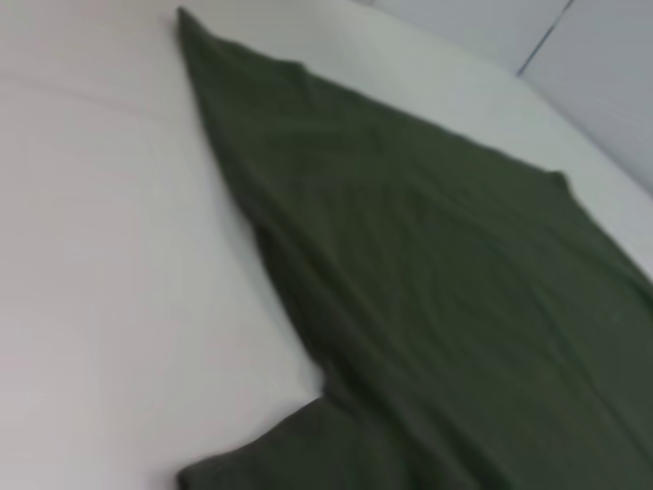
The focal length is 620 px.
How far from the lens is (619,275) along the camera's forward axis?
24.96 inches

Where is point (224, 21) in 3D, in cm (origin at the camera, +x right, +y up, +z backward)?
(-9.8, 23.6, -64.9)

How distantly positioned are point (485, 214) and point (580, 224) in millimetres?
186

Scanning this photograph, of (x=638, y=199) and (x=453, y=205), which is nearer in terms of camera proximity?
(x=453, y=205)

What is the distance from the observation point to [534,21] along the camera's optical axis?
1.229m

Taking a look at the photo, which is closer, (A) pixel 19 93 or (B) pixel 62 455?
(B) pixel 62 455

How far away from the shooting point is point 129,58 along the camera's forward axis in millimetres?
471

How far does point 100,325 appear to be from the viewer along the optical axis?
0.261m

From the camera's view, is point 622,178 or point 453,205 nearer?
point 453,205

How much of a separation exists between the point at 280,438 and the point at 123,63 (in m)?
0.321

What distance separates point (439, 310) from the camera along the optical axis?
0.406m

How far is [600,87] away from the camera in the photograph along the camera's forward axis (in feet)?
3.824

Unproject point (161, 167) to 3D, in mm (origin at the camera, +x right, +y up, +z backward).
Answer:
(-96, 49, -379)

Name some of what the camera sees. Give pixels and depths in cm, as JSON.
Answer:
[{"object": "shirt", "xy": [439, 287], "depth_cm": 43.1}]

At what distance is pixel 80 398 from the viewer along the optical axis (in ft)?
0.756

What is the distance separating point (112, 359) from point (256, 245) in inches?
5.13

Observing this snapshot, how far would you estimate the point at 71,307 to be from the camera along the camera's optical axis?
0.261 metres

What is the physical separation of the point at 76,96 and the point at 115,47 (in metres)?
0.102
